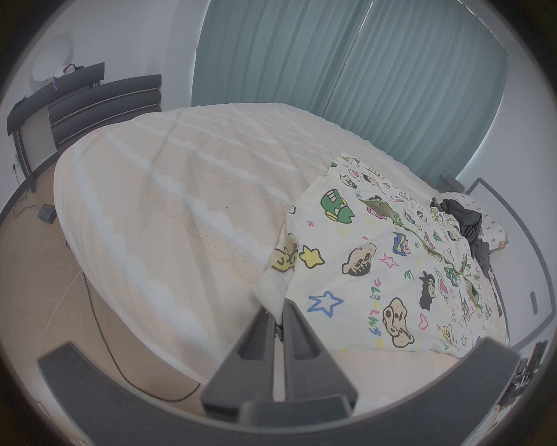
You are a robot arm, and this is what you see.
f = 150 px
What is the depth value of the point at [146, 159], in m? approx. 0.153m
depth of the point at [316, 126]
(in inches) approx. 25.5in
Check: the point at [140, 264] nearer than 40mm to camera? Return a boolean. false
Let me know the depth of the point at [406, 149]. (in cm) approx. 114.1cm
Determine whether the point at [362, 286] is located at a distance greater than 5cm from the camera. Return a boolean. true
